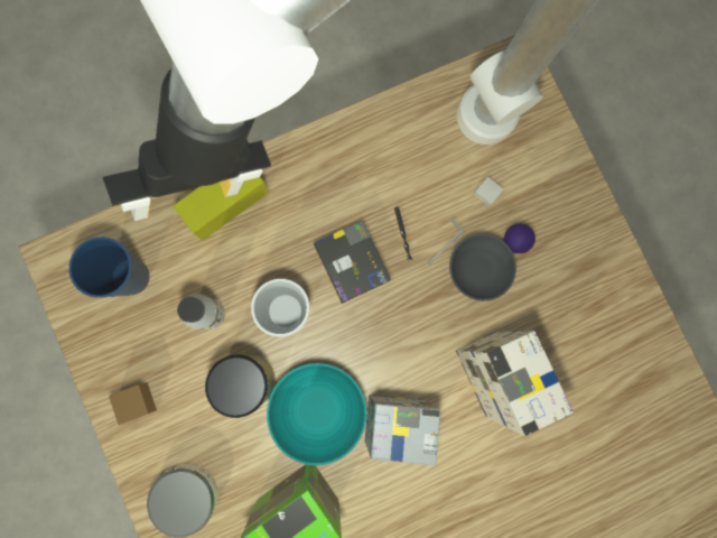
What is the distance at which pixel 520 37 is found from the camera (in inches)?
24.97

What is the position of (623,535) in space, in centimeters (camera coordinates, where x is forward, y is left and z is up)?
(81.9, -36.0, -36.2)

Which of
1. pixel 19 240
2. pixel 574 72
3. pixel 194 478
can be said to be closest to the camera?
pixel 194 478

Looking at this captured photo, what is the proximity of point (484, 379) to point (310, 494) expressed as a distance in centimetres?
24.9

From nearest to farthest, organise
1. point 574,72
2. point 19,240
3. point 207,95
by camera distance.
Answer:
point 207,95
point 19,240
point 574,72

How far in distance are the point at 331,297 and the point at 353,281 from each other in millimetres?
44

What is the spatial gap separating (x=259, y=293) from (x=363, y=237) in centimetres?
16.8

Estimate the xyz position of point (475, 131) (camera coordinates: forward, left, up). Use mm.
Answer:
(840, -163, 191)

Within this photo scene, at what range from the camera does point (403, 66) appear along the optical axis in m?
1.786

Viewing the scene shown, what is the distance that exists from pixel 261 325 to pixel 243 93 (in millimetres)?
470

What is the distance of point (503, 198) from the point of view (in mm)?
865

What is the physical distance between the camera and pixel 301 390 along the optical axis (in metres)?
0.814

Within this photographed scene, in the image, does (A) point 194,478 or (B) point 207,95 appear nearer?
(B) point 207,95

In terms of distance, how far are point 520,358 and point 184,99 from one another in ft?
1.560

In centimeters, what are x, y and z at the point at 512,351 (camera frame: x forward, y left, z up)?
(67.3, -17.2, -9.2)

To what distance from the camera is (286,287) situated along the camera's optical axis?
77.7 centimetres

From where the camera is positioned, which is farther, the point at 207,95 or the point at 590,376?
the point at 590,376

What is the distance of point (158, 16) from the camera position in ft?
0.956

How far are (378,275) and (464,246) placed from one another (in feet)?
0.422

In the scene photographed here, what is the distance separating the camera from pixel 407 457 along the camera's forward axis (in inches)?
27.36

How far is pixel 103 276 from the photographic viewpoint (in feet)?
2.598

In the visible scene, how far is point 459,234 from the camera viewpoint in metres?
0.852
